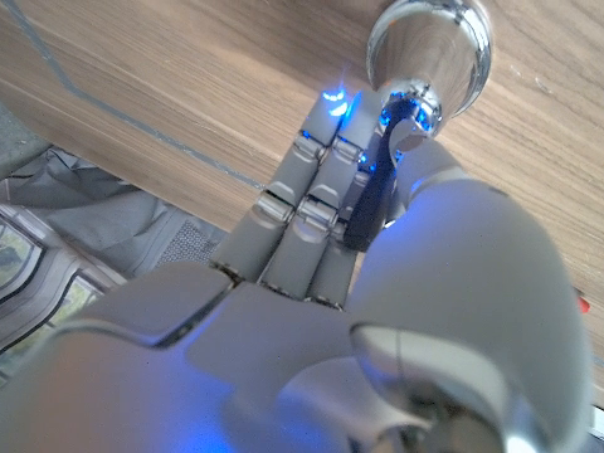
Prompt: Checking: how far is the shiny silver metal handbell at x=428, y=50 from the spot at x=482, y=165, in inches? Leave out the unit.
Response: 4.5

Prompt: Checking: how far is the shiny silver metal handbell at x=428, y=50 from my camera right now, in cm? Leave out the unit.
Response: 12.8

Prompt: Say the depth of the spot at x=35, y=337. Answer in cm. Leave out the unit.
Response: 51.1

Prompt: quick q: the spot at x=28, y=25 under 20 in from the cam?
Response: Yes.

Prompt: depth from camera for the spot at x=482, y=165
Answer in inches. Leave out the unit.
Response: 8.0

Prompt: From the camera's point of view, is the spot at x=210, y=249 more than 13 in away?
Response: Yes.

